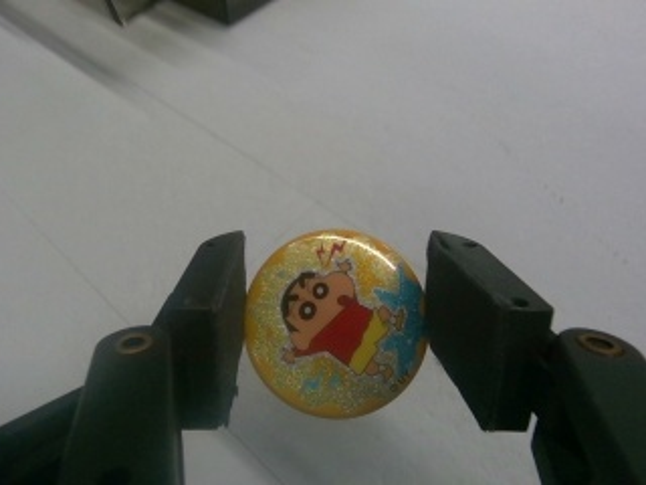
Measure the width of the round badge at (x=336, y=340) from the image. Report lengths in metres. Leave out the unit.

0.035

